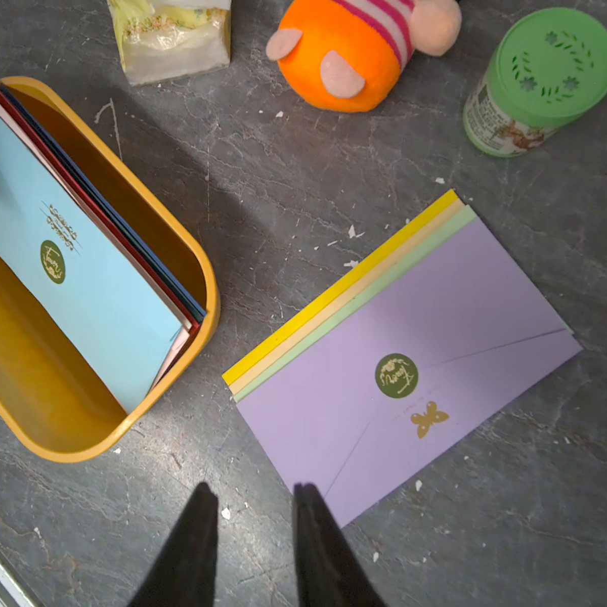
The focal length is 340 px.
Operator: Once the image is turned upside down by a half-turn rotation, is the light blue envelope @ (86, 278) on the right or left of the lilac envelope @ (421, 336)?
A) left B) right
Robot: B)
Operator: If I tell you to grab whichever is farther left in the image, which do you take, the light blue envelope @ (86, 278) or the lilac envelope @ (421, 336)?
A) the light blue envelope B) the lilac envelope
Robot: A)
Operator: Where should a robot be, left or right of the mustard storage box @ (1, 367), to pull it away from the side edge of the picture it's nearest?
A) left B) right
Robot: B)
